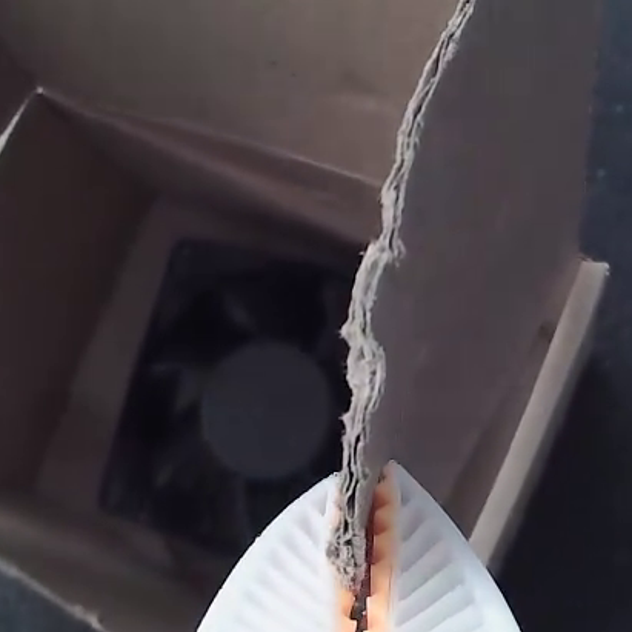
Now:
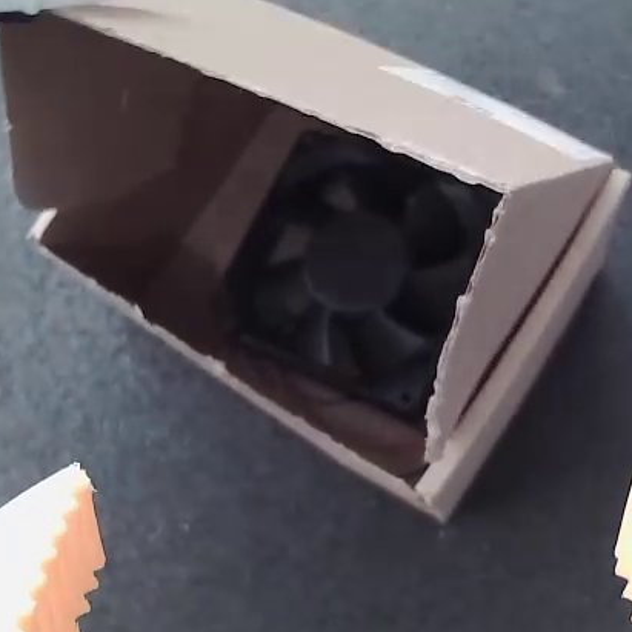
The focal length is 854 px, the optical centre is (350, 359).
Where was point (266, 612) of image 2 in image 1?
out of view
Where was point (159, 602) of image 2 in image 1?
out of view
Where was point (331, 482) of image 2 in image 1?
out of view
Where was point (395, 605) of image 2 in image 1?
out of view
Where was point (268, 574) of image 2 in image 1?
out of view
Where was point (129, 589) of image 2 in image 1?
out of view
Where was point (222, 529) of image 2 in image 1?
out of view
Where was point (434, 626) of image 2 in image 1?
out of view
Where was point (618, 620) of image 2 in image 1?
out of view
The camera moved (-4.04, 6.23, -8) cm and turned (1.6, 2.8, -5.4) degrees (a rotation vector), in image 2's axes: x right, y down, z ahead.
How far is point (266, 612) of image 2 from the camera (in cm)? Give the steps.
Same point in image 1: out of view, so can't triangulate
Depth by eye ≈ 32.8 cm
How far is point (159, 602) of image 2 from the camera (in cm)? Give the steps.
Same point in image 1: out of view, so can't triangulate
Depth by eye ≈ 33.6 cm
